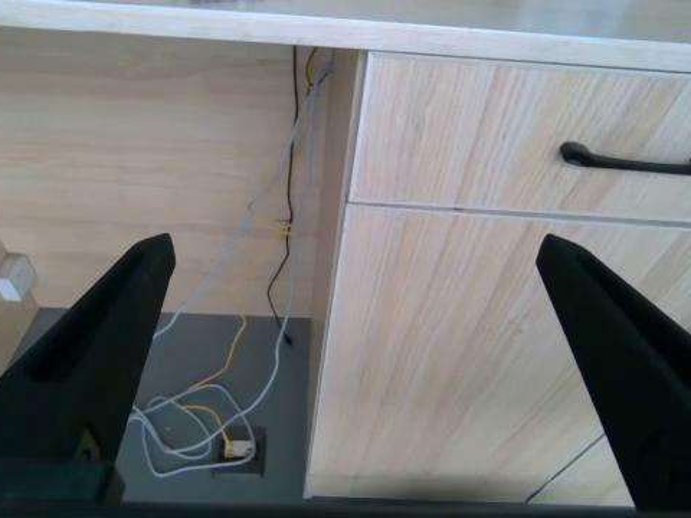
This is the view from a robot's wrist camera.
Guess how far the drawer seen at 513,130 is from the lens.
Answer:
34.5 cm.
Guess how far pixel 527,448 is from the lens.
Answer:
75.0 cm.
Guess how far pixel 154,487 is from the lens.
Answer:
104.2 cm.
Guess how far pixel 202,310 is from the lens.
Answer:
132.0 cm.
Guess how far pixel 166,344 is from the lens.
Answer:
125.6 cm.
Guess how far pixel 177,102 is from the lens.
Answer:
89.3 cm.
